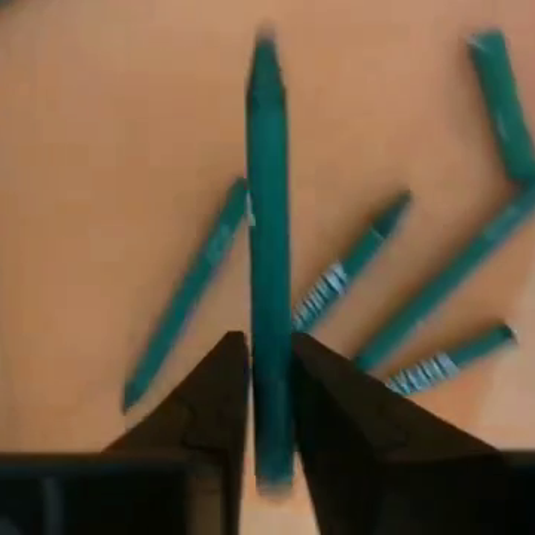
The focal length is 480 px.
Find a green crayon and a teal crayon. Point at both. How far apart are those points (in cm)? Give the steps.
Green crayon: pixel (485, 45), depth ≈ 12.1 cm
Teal crayon: pixel (268, 131), depth ≈ 8.8 cm
Offset in the image plane ≈ 6.7 cm
Depth offset = 12.1 − 8.8 = 3.3 cm
Straight-line distance = √(offset in the image plane² + depth offset²) = √(6.7² + 3.3²) = 7.5 cm
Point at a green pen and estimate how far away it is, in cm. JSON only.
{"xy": [214, 247], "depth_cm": 14.2}
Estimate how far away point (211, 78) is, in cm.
12.7
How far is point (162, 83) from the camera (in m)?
0.128
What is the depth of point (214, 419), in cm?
6.6
